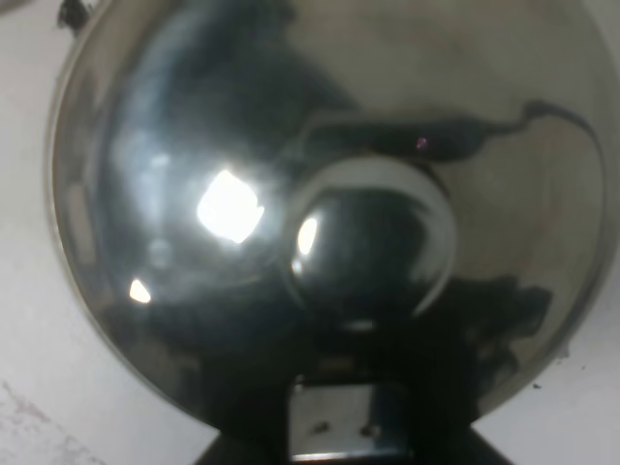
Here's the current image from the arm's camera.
[request] Q: distance between pixel (22, 358) and pixel (10, 417)? Measure in m. Digits only.
[reply] 0.019
[request] How far is pixel (201, 432) from where the picture was taken? Measure in m. Digits only.
[reply] 0.183
[request] Distance of pixel (108, 395) from the lens? Measure in m. Digits only.
[reply] 0.180
[request] What's the distance between pixel (49, 186) and pixel (74, 128)? Measure in m. Digits only.
[reply] 0.019
[request] Depth of pixel (74, 128) from the viewer? Measure in m. Digits only.
[reply] 0.165
[request] Camera distance of pixel (22, 358)? Measure in m. Digits only.
[reply] 0.178
